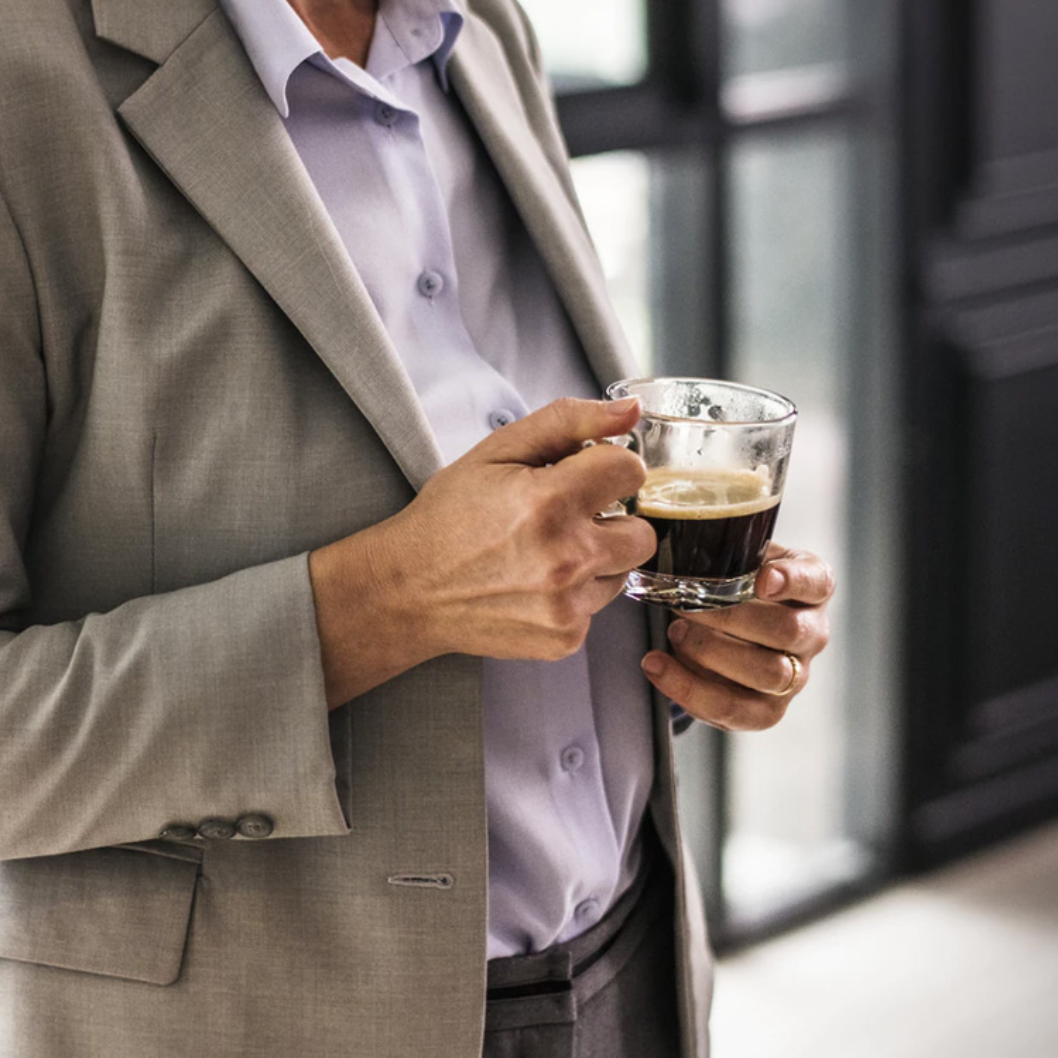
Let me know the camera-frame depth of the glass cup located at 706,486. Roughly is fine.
Approximately 0.97 metres.
